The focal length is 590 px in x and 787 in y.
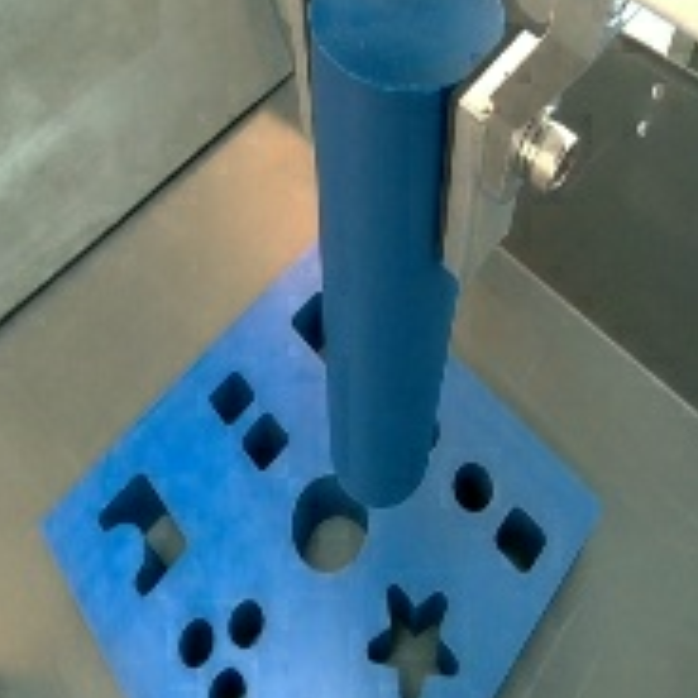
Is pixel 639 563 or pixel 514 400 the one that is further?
pixel 514 400

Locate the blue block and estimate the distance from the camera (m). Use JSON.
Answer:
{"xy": [331, 555], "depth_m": 0.373}

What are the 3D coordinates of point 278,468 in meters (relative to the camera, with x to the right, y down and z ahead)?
(-0.041, 0.052, 0.352)

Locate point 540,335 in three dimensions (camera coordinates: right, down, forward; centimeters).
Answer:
(14.2, -0.8, 43.3)

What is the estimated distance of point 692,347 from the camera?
1.309ft

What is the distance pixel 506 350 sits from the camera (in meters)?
0.429

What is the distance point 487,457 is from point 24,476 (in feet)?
1.021

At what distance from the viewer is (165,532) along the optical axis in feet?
1.267

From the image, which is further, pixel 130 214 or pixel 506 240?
pixel 130 214

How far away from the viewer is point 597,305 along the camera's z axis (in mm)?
431

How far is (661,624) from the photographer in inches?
13.70

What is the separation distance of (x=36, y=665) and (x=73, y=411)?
0.419 feet

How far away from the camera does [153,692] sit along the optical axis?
0.307 m

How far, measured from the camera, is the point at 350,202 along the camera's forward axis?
0.128 meters

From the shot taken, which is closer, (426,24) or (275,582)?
(426,24)

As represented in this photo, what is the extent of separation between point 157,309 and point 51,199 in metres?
0.113

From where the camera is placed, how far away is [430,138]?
11.3 centimetres

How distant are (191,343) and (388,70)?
36.6cm
